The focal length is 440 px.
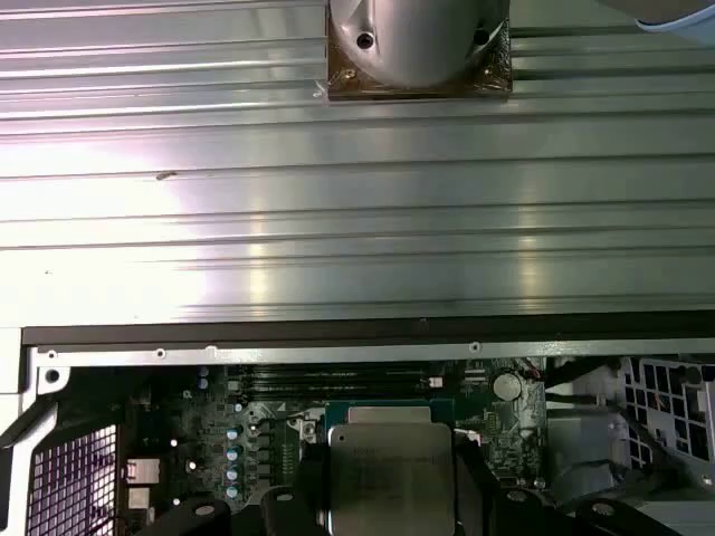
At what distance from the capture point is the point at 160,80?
401 millimetres

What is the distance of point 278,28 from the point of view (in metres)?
0.403

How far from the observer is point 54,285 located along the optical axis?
0.385 m

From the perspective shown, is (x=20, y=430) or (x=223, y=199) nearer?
(x=20, y=430)

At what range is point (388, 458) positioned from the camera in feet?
0.492

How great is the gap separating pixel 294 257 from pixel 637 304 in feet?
0.949

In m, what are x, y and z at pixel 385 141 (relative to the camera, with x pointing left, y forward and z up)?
(-0.026, 0.387, 0.117)

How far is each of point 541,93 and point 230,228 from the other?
0.296 m

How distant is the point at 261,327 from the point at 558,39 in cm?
37.6

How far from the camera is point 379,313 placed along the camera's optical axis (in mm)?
373

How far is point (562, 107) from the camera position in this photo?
383 mm

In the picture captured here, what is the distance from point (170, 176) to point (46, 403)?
0.238 meters

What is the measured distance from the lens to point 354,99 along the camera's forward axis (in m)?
0.389

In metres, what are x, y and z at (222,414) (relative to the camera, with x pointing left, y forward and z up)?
(0.101, 0.336, -0.107)

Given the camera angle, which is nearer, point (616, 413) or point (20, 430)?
point (20, 430)

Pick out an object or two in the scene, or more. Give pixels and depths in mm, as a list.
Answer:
- cpu (390, 475): 149 mm

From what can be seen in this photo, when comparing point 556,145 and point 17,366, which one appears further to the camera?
point 556,145

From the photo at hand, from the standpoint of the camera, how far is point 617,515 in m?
0.100
